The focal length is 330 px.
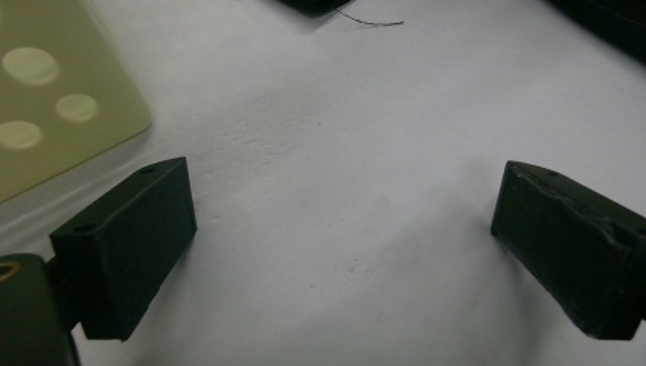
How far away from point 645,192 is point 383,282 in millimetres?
92

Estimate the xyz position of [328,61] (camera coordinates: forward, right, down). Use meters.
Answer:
(0.128, 0.002, -0.047)

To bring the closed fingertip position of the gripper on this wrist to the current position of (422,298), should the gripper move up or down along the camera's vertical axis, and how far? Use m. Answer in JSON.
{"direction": "down", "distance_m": 0.030}

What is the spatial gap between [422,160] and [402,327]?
0.170 ft

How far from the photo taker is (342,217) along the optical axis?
0.10 m

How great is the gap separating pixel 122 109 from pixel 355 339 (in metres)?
0.09

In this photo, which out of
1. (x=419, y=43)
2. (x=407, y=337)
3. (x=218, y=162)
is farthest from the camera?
(x=419, y=43)

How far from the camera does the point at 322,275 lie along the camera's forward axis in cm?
9.3

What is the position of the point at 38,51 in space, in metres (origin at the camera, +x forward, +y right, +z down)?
(0.074, -0.064, -0.030)

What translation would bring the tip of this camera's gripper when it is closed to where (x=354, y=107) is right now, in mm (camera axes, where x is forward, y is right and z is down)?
(7, 1, -29)

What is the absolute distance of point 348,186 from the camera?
105 millimetres

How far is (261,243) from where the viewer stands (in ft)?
0.32

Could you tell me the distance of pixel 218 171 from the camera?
10.7 centimetres

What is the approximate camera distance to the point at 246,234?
0.10m

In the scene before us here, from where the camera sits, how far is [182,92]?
0.12 metres

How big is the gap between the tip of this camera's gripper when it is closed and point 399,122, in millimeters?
29

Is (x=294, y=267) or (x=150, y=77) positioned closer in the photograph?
(x=294, y=267)

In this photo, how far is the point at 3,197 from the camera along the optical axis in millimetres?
99

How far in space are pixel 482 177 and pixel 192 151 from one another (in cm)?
9.6

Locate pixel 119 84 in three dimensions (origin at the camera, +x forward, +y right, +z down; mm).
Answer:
(92, -57, -28)

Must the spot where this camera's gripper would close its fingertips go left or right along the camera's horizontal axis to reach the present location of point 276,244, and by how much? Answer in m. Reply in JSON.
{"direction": "left", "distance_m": 0.023}

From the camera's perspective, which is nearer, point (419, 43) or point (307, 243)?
point (307, 243)

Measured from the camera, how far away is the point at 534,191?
2.94 inches

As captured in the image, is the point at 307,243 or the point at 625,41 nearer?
the point at 307,243

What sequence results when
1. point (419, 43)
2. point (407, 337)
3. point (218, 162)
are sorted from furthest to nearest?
point (419, 43), point (218, 162), point (407, 337)

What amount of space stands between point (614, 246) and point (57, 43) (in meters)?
0.12
